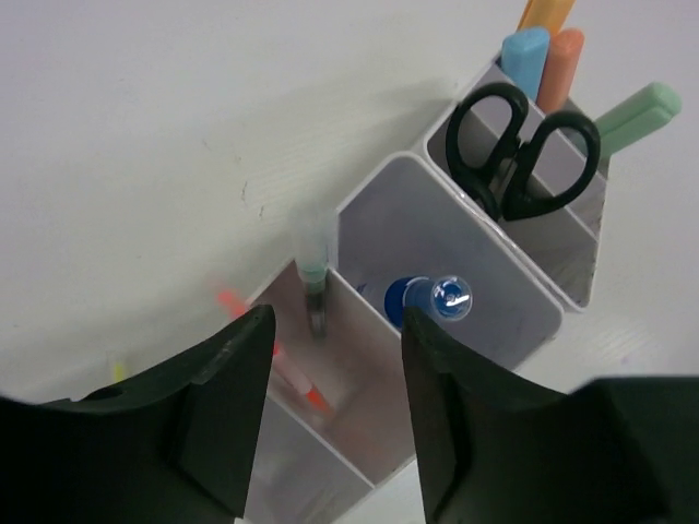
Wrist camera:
real distance the blurred pen at (315, 273) to point (333, 132) ... 161 millimetres
the blurred pen at (315, 273) distance from viewpoint ... 161 millimetres
point (198, 121) depth value ... 268 millimetres
estimated depth of the blue-capped bottle at (428, 297) ... 157 millimetres
